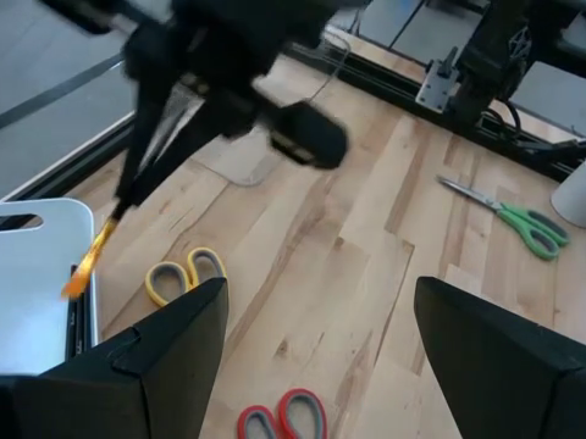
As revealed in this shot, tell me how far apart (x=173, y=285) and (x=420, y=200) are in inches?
13.36

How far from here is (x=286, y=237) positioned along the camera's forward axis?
44.5 centimetres

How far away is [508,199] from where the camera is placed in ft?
1.91

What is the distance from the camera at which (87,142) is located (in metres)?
0.45

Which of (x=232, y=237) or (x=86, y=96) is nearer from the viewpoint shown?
(x=232, y=237)

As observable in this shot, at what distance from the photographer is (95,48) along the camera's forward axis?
81.15 inches

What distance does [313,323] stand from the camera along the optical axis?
384mm

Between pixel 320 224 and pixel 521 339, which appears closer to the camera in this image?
pixel 521 339

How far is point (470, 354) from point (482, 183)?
573 millimetres

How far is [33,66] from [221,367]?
211.4 cm

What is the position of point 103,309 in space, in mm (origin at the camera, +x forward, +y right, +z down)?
(346, -168, 79)

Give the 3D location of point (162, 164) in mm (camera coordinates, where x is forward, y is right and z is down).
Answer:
(213, -70, -30)

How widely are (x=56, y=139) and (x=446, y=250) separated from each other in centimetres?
165.9

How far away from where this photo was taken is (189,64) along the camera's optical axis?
0.20 metres

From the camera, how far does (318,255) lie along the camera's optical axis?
438 mm

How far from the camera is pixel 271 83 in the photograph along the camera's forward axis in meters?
0.63

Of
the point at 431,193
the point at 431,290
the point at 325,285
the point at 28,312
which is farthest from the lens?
the point at 431,193

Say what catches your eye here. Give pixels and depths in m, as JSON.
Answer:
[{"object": "yellow scissors", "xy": [186, 274], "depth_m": 0.375}]
